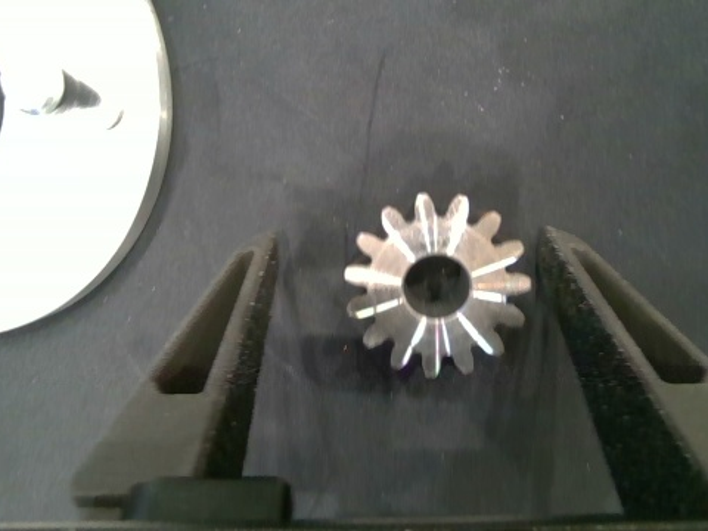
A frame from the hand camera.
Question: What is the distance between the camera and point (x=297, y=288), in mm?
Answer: 139 mm

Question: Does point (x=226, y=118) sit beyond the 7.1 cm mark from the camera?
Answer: Yes

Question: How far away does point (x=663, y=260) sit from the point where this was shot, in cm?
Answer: 12.4 cm

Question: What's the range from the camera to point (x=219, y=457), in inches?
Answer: 2.8 in

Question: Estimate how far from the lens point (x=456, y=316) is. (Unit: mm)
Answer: 108 mm

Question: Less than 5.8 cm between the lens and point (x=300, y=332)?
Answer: No

